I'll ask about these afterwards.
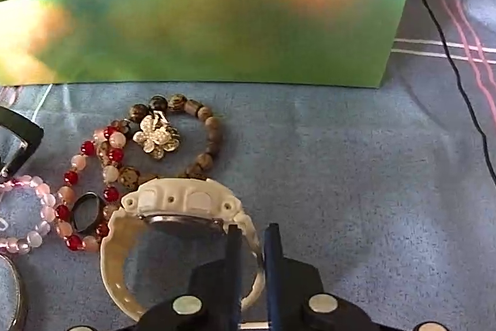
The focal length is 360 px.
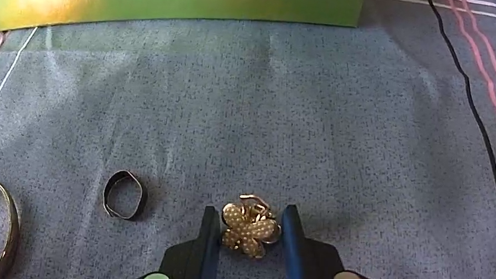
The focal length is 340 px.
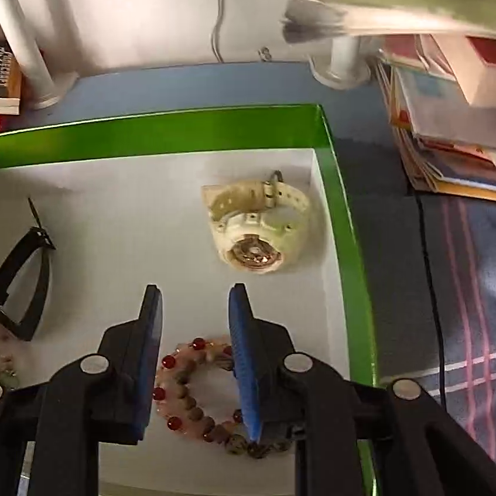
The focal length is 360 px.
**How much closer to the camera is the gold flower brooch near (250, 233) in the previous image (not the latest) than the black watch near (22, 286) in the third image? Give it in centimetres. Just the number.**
11.2

